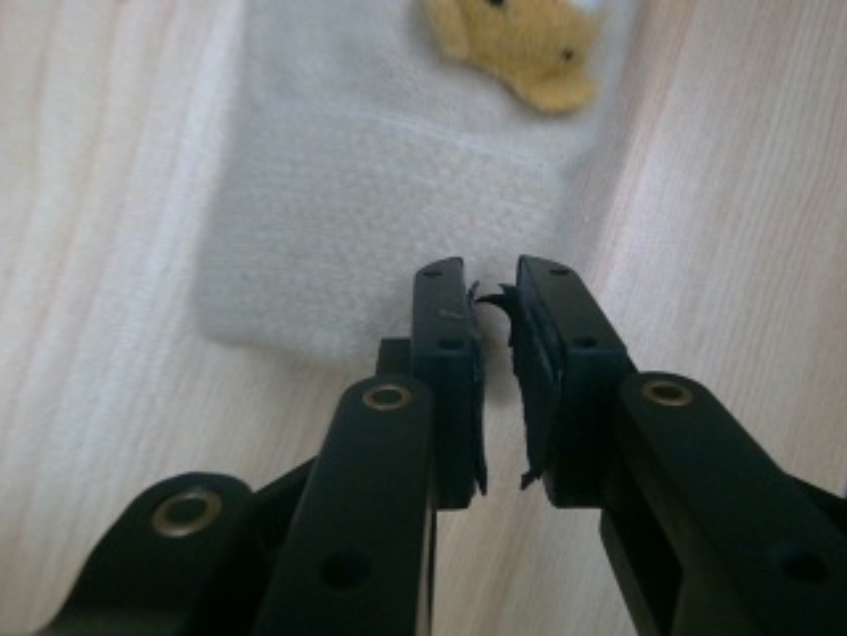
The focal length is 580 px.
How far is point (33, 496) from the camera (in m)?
0.141
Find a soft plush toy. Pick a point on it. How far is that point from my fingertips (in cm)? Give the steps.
Where the fingertips would meet: at (478, 293), depth ≈ 10.8 cm
Soft plush toy: at (525, 38), depth ≈ 13.7 cm
Forward = object depth − fingertip depth = 13.7 − 10.8 = 2.9 cm
Right of the fingertips ≈ 1.3 cm
Down from the fingertips ≈ -6.2 cm
Distance = √(forward² + right² + down²) = √(2.9² + 1.3² + (-6.2)²) = 7.0 cm
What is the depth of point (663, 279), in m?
0.159
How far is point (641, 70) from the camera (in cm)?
16.5
